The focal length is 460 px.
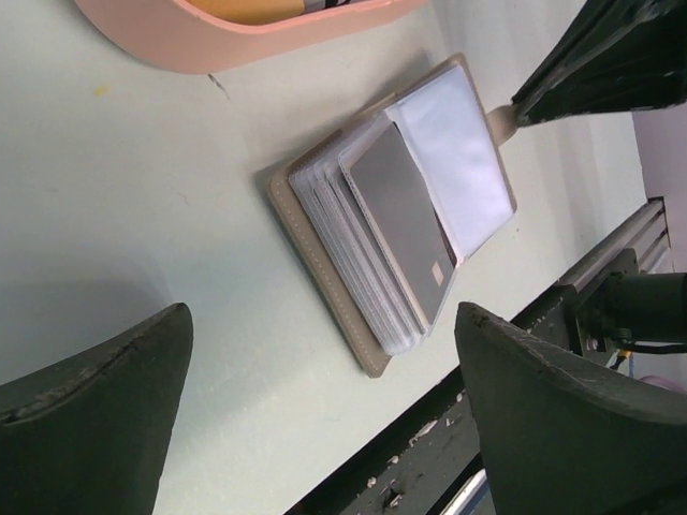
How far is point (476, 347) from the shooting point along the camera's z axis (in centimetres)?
13.0

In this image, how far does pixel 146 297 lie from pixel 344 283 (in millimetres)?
79

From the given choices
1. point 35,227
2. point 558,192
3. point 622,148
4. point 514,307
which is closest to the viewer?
point 35,227

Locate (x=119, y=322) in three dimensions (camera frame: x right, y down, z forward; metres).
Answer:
(-0.070, 0.020, 0.141)

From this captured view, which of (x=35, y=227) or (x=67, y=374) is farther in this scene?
(x=35, y=227)

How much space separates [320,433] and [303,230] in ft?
0.28

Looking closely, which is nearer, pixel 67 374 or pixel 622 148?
pixel 67 374

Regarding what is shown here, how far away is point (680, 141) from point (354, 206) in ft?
2.11

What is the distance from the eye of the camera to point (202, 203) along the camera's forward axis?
0.16 metres

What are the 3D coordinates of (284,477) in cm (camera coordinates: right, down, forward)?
(-2.3, 8.7, 18.0)

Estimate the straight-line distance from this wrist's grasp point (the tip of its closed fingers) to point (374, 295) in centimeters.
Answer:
5.1

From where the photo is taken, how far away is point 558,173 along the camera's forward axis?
407 mm

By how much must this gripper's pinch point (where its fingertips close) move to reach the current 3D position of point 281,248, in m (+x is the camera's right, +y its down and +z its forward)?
(-0.019, -0.022, 0.039)

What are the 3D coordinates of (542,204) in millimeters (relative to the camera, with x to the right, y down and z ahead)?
(160, -43, 377)

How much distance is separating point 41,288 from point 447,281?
0.18m

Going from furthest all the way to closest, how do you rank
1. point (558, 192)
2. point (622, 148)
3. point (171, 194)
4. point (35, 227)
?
point (622, 148), point (558, 192), point (171, 194), point (35, 227)

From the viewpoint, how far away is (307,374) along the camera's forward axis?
19.2cm

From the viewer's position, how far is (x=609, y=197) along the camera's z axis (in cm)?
50.2

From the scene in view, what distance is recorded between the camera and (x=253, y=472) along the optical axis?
0.559ft

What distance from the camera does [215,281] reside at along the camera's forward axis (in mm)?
165

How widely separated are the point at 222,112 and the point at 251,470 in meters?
0.14

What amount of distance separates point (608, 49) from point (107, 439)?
27.0 cm

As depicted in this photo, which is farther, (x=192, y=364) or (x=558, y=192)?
(x=558, y=192)

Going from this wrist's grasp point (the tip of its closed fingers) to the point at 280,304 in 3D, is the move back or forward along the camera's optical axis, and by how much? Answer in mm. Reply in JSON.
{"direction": "forward", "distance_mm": 36}

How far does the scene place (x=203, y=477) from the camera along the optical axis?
6.14 inches

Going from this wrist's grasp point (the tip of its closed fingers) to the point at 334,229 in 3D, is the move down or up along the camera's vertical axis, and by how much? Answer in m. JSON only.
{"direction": "up", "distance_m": 0.030}

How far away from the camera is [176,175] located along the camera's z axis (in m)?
0.16
